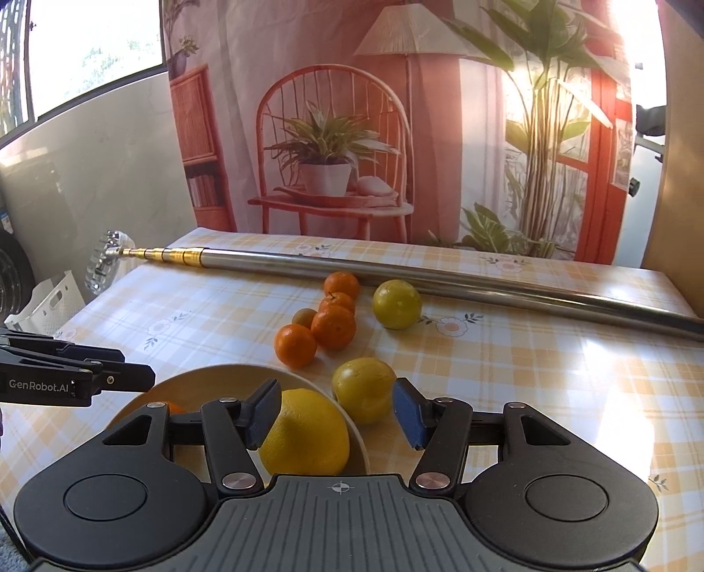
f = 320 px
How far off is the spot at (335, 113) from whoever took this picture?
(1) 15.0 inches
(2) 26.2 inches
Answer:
(2) 26.2 inches
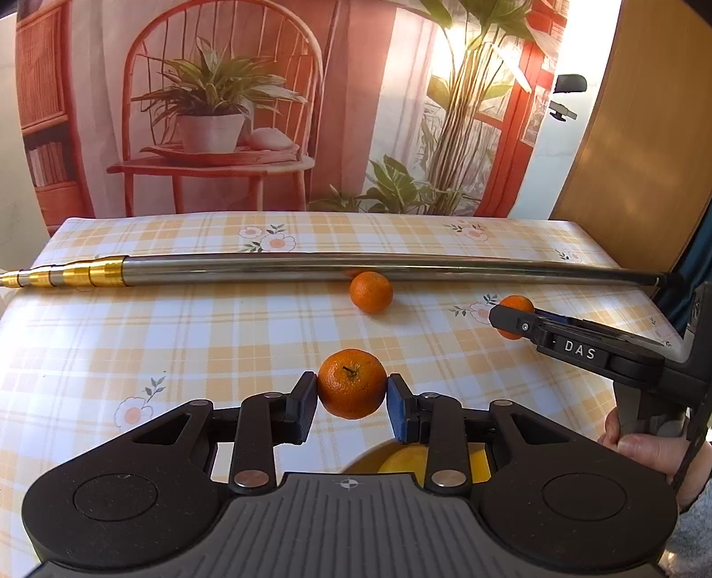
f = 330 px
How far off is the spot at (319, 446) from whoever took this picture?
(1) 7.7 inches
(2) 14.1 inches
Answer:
(1) 7.7 inches
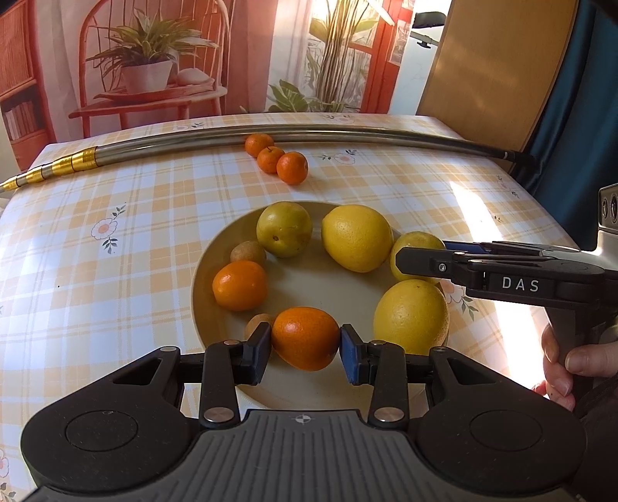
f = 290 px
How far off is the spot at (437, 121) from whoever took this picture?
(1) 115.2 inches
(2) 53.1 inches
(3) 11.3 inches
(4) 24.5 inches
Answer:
(4) 24.5 inches
